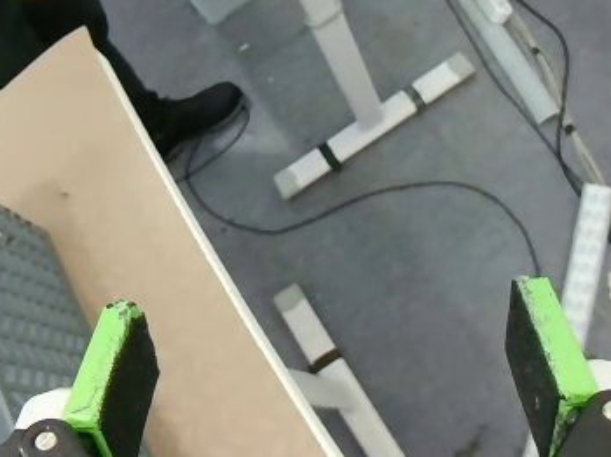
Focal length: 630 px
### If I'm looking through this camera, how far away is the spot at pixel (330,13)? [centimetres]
95.3 centimetres

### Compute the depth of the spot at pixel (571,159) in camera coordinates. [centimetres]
122.8 centimetres

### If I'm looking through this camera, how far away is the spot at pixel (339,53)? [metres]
1.069 metres

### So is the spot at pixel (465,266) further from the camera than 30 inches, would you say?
yes

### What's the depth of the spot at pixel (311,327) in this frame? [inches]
51.1 inches

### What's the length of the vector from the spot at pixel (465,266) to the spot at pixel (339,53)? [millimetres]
494 millimetres

